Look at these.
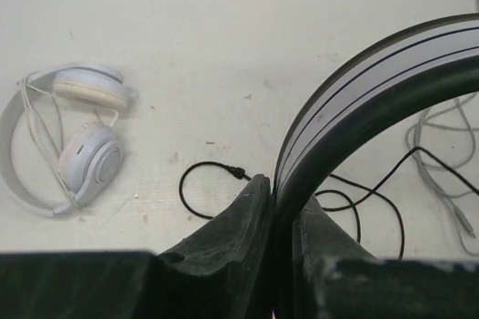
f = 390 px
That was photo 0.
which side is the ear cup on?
left
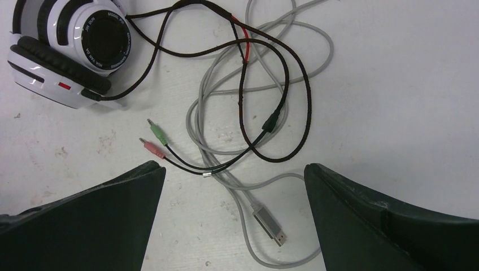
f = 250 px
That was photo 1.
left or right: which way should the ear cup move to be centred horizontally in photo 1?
right
